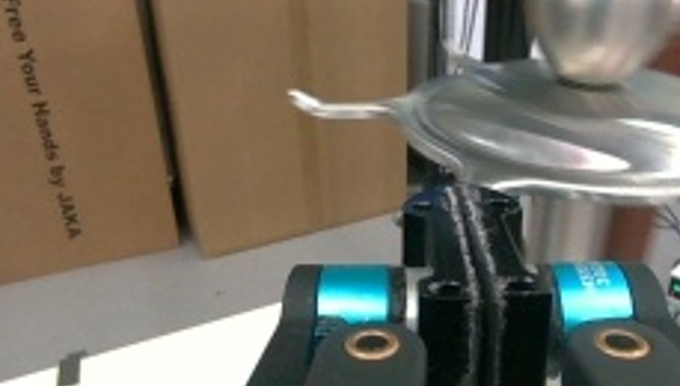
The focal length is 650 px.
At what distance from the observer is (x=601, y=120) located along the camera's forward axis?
0.124 meters

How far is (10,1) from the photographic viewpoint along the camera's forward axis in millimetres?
1705

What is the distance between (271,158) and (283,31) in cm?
39.2

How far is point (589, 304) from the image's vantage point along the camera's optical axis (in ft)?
0.270

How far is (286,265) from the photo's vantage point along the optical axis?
202.0 centimetres

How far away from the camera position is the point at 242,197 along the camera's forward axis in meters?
2.053

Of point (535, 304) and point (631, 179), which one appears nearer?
point (535, 304)

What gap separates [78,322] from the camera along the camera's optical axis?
1.810 metres

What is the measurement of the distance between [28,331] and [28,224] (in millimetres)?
329

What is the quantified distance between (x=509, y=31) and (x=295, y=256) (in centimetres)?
103.2

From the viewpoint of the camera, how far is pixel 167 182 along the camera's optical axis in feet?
6.751

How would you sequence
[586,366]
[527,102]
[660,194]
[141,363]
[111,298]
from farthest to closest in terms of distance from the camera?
[111,298] > [141,363] > [527,102] > [660,194] > [586,366]

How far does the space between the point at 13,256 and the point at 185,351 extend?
4.902 ft

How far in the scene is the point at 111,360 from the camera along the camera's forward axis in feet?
2.287

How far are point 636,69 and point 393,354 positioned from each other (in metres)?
0.098

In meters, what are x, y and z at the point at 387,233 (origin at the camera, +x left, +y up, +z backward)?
(-0.167, -0.138, -2.196)

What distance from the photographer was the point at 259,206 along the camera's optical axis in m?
2.090

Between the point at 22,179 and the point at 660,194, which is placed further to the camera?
the point at 22,179

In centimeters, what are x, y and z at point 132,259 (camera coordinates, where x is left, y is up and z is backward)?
(65.1, -21.3, -209.1)

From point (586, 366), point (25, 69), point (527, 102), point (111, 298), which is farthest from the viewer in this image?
point (111, 298)

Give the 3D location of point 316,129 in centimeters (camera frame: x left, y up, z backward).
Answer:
(6.9, 20.0, -205.8)

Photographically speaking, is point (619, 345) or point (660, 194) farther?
point (660, 194)

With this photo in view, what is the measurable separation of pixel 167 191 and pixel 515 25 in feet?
3.962
